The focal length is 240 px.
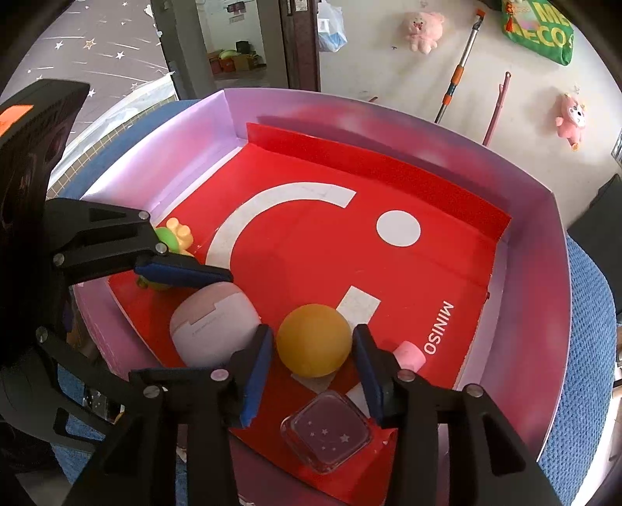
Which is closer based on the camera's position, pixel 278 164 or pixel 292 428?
pixel 292 428

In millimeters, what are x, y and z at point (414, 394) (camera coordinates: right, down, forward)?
(34, 41, 66)

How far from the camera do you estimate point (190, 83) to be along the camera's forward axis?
1.465 meters

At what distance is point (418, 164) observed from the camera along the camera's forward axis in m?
0.157

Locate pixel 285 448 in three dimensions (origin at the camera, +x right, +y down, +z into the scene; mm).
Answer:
(-14, 96, 102)

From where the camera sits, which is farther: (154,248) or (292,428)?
(154,248)

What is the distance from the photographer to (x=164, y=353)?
5.13 inches

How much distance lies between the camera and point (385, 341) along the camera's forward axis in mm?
128

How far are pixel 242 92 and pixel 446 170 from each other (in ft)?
0.669

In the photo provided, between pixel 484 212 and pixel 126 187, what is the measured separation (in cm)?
30.0

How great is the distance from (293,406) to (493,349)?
0.127 metres

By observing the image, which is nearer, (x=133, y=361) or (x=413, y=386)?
(x=413, y=386)

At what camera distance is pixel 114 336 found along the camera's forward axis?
5.25 inches

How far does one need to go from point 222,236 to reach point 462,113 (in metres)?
1.252

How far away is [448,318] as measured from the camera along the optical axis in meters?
0.128

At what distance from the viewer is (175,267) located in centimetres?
11.7

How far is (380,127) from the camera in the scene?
6.01 inches

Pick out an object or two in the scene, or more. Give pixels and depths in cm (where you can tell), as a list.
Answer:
- clear cube (326, 431)
- ball (315, 340): 11.1 cm
